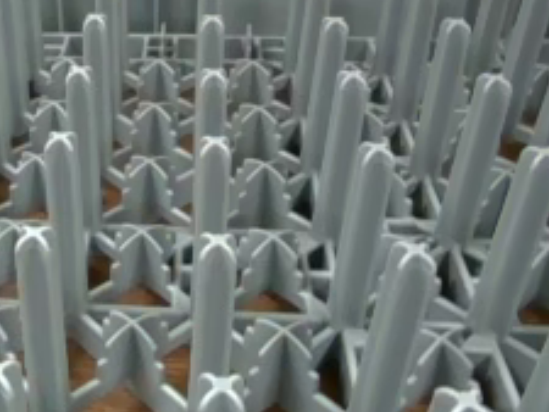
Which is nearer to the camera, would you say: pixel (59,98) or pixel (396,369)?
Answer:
Pixel (396,369) is closer.
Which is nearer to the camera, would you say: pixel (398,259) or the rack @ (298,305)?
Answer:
Pixel (398,259) is closer.
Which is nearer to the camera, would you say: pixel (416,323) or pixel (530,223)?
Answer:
Pixel (416,323) is closer.
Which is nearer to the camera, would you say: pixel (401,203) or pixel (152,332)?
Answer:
Pixel (152,332) is closer.
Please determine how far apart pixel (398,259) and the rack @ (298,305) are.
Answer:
Best guess: 9.8 centimetres.
